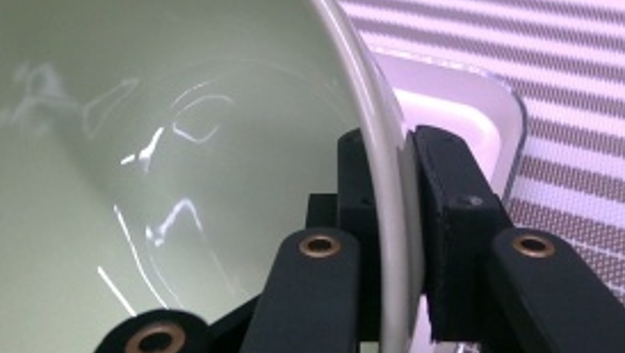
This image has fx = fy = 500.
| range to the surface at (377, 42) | 10.3 inches |
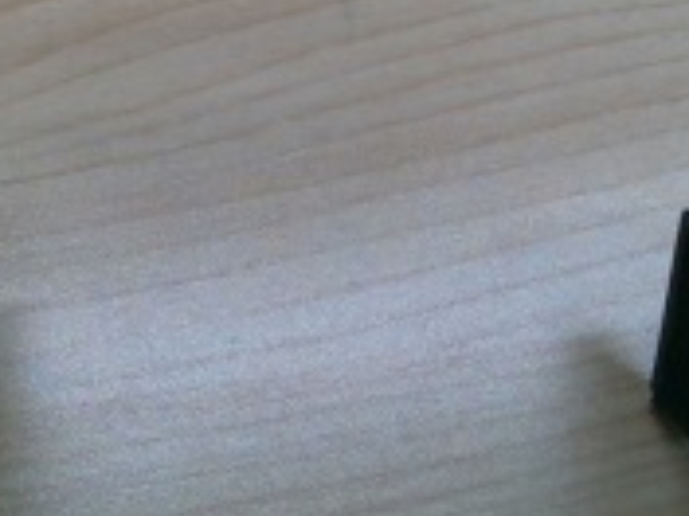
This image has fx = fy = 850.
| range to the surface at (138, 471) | 3.9 inches |
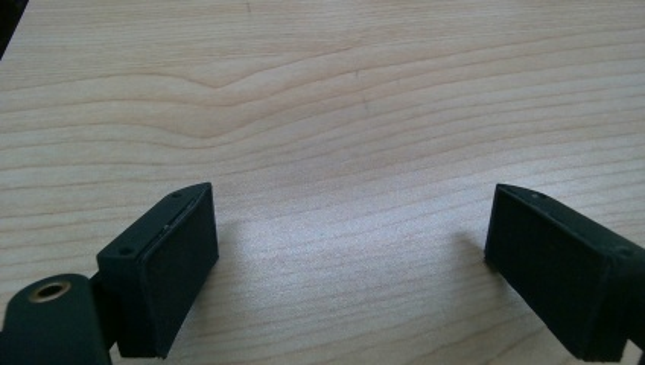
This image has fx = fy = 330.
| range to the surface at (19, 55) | 5.6 inches |
